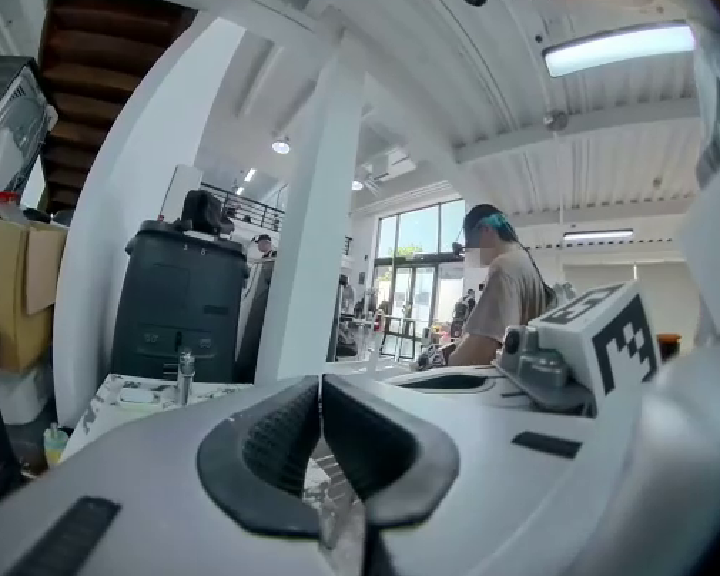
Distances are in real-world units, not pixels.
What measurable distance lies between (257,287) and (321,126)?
1.007 m

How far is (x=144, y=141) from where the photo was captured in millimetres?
565

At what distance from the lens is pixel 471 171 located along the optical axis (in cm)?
240.0

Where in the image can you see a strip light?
[615, 49]

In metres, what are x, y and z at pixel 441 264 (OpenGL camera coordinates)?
(2.455, 0.685, -6.416)

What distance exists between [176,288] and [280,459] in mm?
939

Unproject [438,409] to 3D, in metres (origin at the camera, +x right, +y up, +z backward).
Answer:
(0.030, -0.045, -0.075)

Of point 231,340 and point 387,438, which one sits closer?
point 387,438

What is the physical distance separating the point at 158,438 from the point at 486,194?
3683 millimetres

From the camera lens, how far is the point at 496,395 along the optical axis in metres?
0.109

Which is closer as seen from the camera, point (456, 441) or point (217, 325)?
point (456, 441)

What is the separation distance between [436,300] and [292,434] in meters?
6.699

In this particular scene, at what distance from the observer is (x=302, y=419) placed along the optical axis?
9.0 cm

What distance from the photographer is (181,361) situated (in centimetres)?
43.6

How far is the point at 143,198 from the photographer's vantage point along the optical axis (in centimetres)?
82.5

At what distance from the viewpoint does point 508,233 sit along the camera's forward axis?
0.790 metres

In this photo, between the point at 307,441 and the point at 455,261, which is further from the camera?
the point at 455,261

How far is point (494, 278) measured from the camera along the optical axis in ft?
2.203
